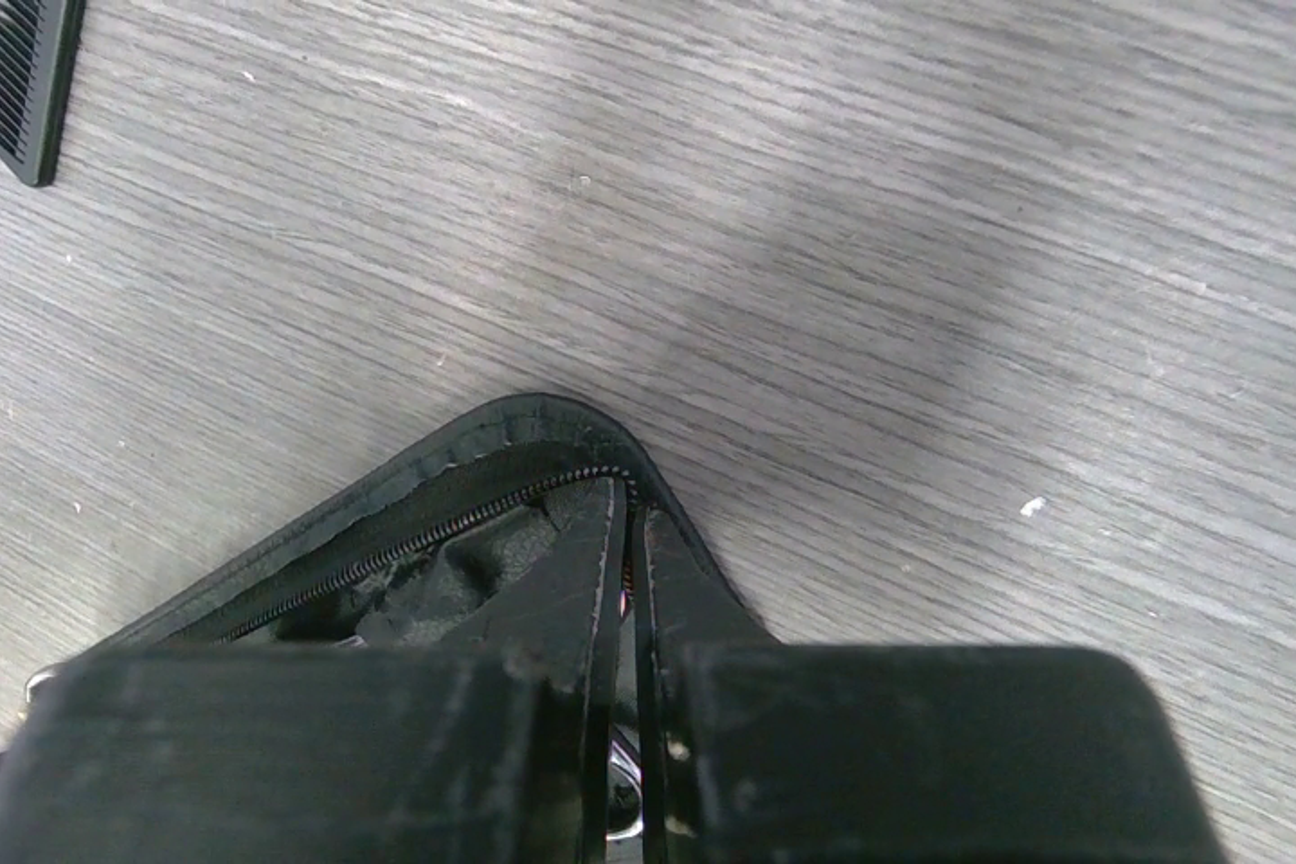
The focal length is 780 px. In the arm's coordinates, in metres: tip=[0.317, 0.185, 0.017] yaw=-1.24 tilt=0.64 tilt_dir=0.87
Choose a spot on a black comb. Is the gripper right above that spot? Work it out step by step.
Black comb: at (26, 54)
Going straight down, the gripper lands at: (645, 509)
Error right in the image ~ -0.142 m
Error up in the image ~ 0.087 m
Image right, in the arm's axes = (cos(yaw), sin(yaw)) = (cos(-1.24), sin(-1.24)) = (0.325, -0.946)
Image up, in the arm's axes = (-sin(yaw), cos(yaw)) = (0.946, 0.325)
Move = error right * image right + error up * image up = -0.142 * (0.325, -0.946) + 0.087 * (0.946, 0.325) = (0.036, 0.163) m
Goal = tip + move = (0.317, 0.185) + (0.036, 0.163) = (0.353, 0.348) m
Length of the move = sqrt(0.036**2 + 0.163**2) = 0.167 m
Lined up (within 0.02 m)? 0.167 >= 0.02, so no
